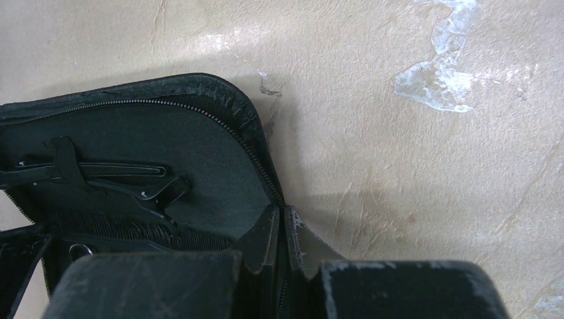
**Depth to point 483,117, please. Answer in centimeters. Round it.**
I'd say 12 cm.

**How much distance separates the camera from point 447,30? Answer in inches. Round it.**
It's roughly 5 in from the lens.

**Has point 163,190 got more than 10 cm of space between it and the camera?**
Yes

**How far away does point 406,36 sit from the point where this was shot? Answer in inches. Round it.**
Somewhere near 5 in.

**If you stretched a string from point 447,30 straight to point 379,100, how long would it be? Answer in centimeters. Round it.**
Close to 4 cm.

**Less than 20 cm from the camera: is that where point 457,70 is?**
Yes

